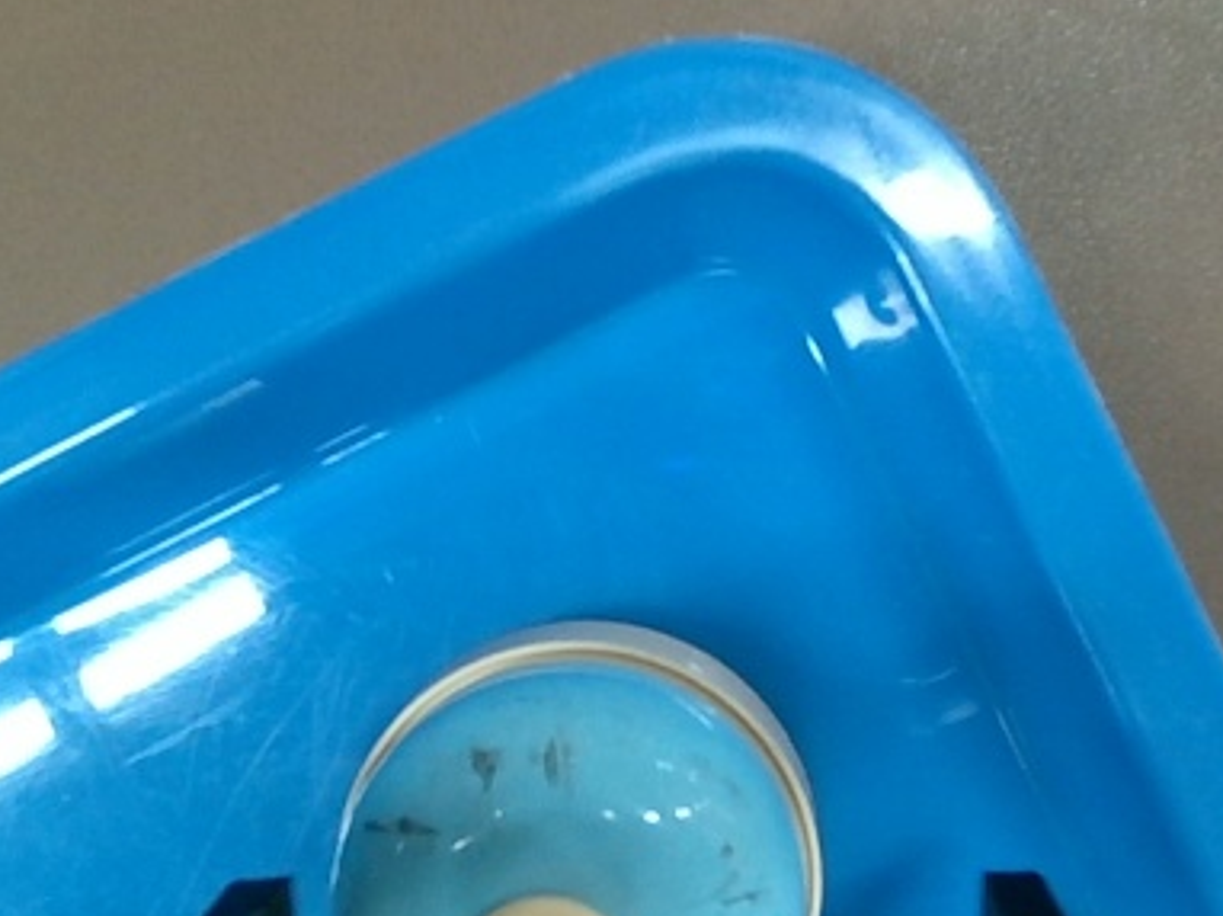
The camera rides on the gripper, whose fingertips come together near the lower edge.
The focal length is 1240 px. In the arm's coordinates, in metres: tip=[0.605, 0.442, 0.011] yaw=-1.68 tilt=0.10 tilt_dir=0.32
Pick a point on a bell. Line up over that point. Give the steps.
Bell: at (574, 882)
Going straight down, the gripper lands at: (637, 904)
Offset right in the picture ≈ -0.004 m
Offset up in the picture ≈ 0.014 m
Picture right, in the arm's axes = (cos(yaw), sin(yaw)) = (cos(-1.68), sin(-1.68)) = (-0.109, -0.994)
Picture up, in the arm's axes = (-sin(yaw), cos(yaw)) = (0.994, -0.109)
Move = offset right * picture right + offset up * picture up = -0.004 * (-0.109, -0.994) + 0.014 * (0.994, -0.109) = (0.014, 0.002) m
Goal = tip + move = (0.605, 0.442) + (0.014, 0.002) = (0.619, 0.444) m
Length of the move = sqrt(0.014^2 + 0.002^2) = 0.014 m
Lined up already (within 0.02 m)? 0.014 < 0.02, so yes
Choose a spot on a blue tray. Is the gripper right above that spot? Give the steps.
Blue tray: at (1032, 417)
Going straight down, the gripper lands at: (637, 904)
Offset right in the picture ≈ 0.048 m
Offset up in the picture ≈ 0.064 m
Picture right, in the arm's axes = (cos(yaw), sin(yaw)) = (cos(-1.68), sin(-1.68)) = (-0.109, -0.994)
Picture up, in the arm's axes = (-sin(yaw), cos(yaw)) = (0.994, -0.109)
Move = offset right * picture right + offset up * picture up = 0.048 * (-0.109, -0.994) + 0.064 * (0.994, -0.109) = (0.058, -0.055) m
Goal = tip + move = (0.605, 0.442) + (0.058, -0.055) = (0.663, 0.387) m
Length of the move = sqrt(0.058^2 + (-0.055)^2) = 0.080 m
Lined up (within 0.02 m)? 0.080 >= 0.02, so no
